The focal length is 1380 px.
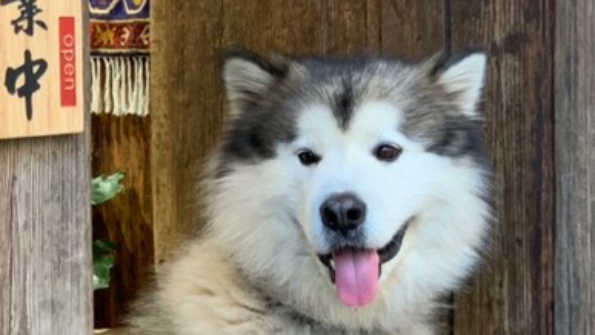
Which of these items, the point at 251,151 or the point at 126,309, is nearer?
the point at 251,151

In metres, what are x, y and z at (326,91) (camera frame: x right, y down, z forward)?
(0.07, -0.18, 3.32)

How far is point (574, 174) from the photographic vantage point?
3.49 metres

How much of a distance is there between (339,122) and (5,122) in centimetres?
98

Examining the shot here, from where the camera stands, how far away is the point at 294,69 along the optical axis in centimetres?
342

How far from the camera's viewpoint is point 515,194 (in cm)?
357

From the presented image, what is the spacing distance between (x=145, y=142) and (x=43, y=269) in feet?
12.8

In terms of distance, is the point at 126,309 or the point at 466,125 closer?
the point at 466,125

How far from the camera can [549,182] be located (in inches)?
138

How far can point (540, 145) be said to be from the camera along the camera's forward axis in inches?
138

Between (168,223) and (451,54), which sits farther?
(168,223)

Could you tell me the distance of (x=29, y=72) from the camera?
98.9 inches

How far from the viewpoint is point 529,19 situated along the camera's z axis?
11.4ft

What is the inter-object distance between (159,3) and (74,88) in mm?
2330

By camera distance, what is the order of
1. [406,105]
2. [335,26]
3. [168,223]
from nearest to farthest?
[406,105] → [335,26] → [168,223]

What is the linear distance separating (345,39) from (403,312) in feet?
3.44

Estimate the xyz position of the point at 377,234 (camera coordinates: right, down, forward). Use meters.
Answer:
(0.18, 0.15, 3.10)

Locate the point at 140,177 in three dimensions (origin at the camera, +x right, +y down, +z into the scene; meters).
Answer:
(-0.74, 0.05, 6.53)

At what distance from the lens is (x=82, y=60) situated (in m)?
2.62

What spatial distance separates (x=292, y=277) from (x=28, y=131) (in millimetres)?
930

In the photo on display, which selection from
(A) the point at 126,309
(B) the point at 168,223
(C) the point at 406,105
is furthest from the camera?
(A) the point at 126,309

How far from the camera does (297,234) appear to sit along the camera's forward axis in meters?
3.26

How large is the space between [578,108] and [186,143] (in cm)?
172
